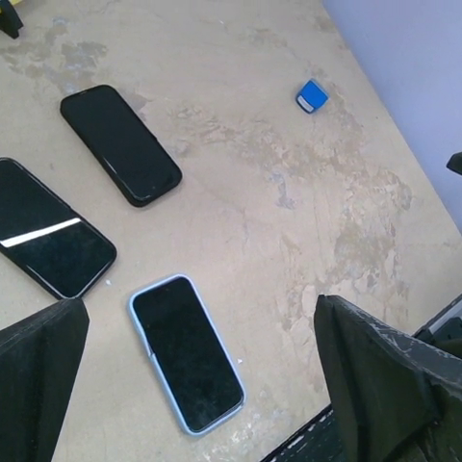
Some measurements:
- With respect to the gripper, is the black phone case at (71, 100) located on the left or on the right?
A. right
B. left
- B.
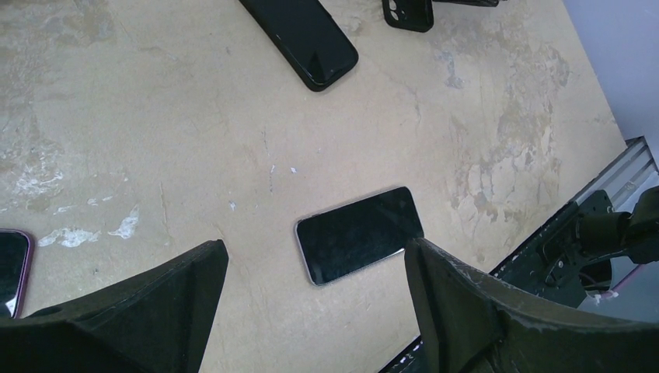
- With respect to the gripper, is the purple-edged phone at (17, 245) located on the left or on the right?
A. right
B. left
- B.
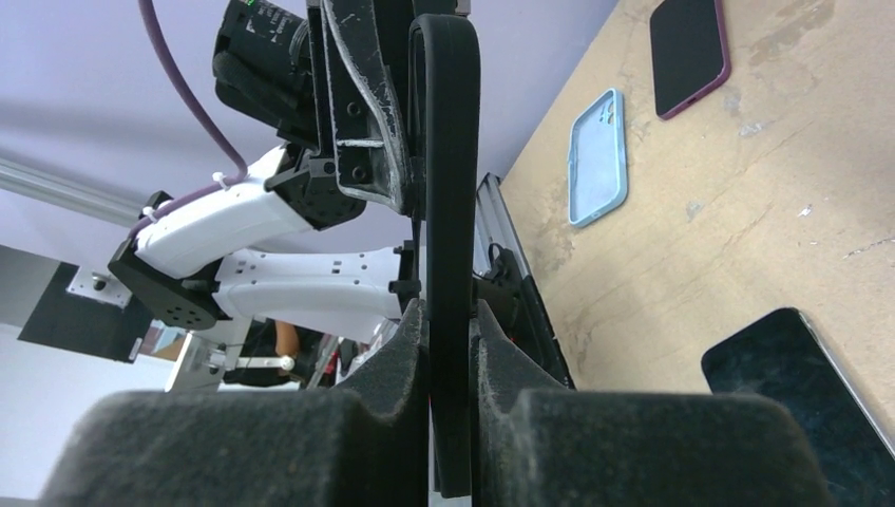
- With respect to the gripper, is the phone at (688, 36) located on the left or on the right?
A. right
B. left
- A.
